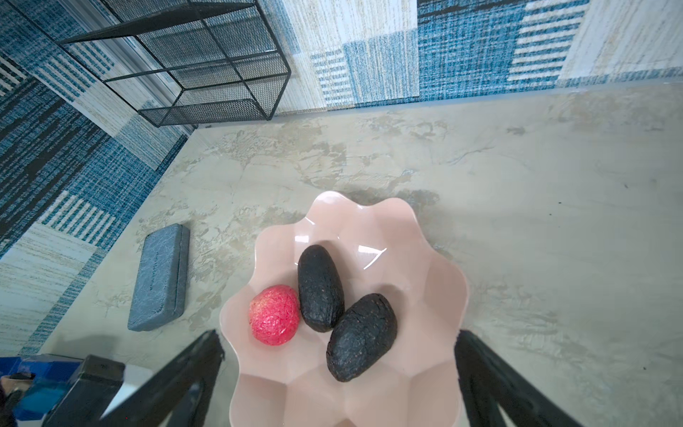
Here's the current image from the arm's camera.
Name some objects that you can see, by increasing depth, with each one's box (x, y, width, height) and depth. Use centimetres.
black oval object: [327, 293, 70, 89], 22.5 cm
pink round ball: [249, 285, 51, 61], 24.7 cm
black oval object: [298, 244, 47, 88], 25.9 cm
pink scalloped bowl: [220, 191, 248, 236], 29.3 cm
gray rectangular block: [128, 224, 61, 107], 35.2 cm
black wire mesh rack: [58, 0, 233, 127], 49.1 cm

